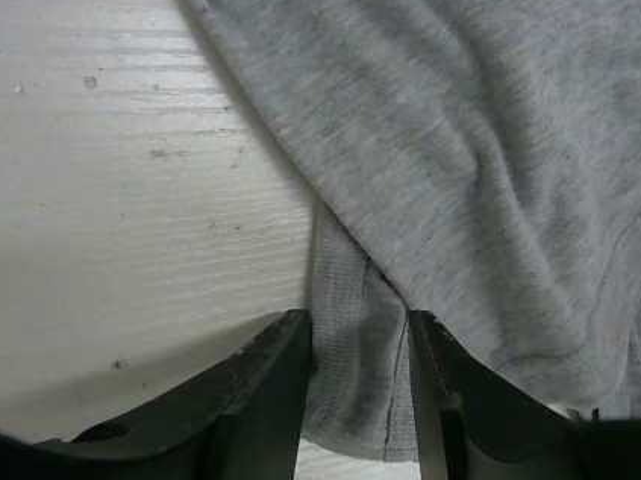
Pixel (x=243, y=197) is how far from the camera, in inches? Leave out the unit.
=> 5.8
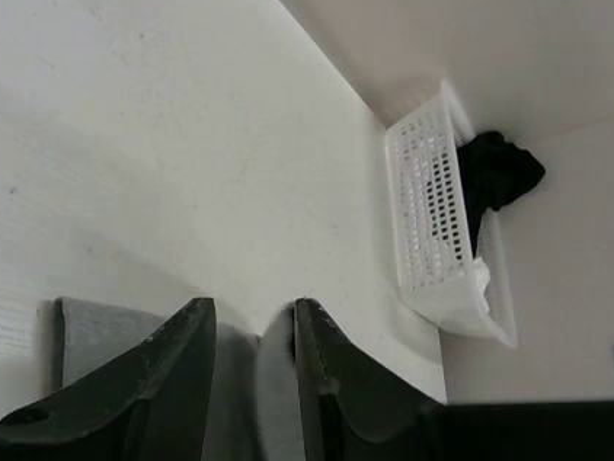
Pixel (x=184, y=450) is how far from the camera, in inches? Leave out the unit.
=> 3.9
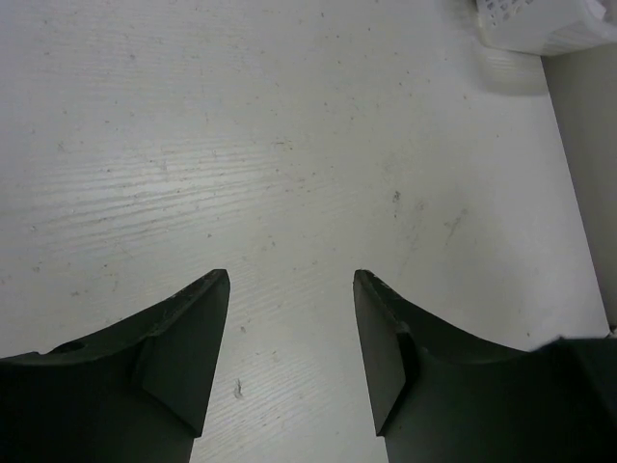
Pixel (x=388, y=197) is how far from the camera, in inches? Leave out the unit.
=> 12.5
